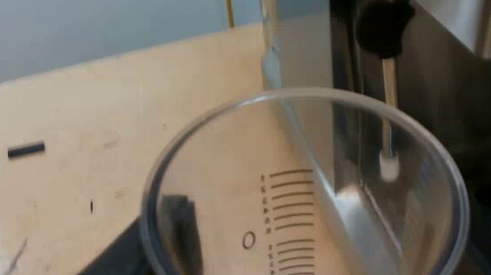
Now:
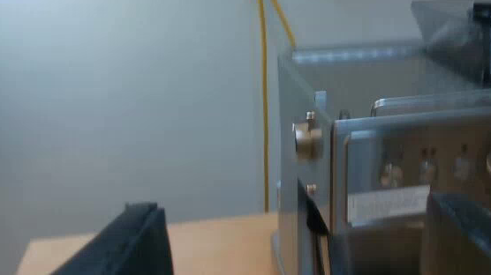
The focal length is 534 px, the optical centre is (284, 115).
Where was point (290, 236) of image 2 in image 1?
[306, 60]
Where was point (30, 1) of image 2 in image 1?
out of view
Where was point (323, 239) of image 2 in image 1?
[385, 60]
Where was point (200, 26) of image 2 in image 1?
out of view
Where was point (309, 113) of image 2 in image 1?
out of view
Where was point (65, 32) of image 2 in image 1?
out of view
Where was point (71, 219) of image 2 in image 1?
out of view
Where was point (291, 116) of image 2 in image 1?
out of view
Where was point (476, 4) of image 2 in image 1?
out of view
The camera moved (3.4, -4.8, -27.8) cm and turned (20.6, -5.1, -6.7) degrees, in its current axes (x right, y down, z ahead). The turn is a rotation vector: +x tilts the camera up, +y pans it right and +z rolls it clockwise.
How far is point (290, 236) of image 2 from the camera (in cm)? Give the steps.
In image 1: (306, 60)
Lens distortion: small
Corrected for the turn = (306, 60) rotated by (-20.6, 5.1, 6.7) degrees = (351, 261)
Disparity in x = 351 − 290 = 61 px
Pixels from centre = 351 − 284 = 67 px
Depth = (focal length × move right − pixels from centre × move ahead) ÷ disparity = (534 × 3.4 − 67 × (-27.8)) ÷ 61 = (1815.6 − (-1862.6)) ÷ 61 = 3678.2 ÷ 61 = 60.3 cm
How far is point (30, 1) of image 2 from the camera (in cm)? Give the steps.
In image 1: out of view, so can't triangulate
Depth by eye ≈ 117.5 cm
